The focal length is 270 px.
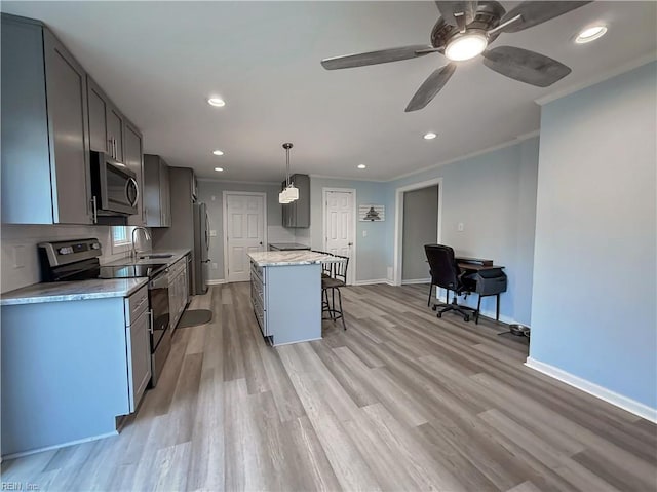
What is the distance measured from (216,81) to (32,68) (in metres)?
0.99

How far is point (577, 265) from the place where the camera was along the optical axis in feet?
7.16

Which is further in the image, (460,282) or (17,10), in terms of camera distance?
(460,282)

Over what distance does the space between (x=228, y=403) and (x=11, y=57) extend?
95.5 inches

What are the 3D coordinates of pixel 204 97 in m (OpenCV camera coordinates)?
(-1.04, -1.25, 2.28)

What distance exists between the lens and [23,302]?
1449 mm

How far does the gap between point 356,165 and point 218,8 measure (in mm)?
3613

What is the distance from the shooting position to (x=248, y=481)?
1.38 meters

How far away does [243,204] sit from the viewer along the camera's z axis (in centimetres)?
634

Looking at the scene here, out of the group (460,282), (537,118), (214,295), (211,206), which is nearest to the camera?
(537,118)

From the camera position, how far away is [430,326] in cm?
356

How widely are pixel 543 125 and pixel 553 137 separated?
0.15 metres

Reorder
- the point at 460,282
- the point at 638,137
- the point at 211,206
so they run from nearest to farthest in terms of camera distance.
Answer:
the point at 638,137 < the point at 460,282 < the point at 211,206

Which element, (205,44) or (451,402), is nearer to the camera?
(205,44)

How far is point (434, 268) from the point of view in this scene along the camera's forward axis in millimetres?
4004

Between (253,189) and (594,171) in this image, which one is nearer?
(594,171)

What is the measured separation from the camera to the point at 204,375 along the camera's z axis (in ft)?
7.75

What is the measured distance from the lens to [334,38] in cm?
160

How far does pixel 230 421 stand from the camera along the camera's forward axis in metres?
1.80

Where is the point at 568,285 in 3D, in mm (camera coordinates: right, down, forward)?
(1983, 323, 2248)

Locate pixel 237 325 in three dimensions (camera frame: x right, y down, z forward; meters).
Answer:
(-1.20, 1.04, 3.58)

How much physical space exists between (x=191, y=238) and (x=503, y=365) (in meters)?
5.05

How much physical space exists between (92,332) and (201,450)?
3.09ft
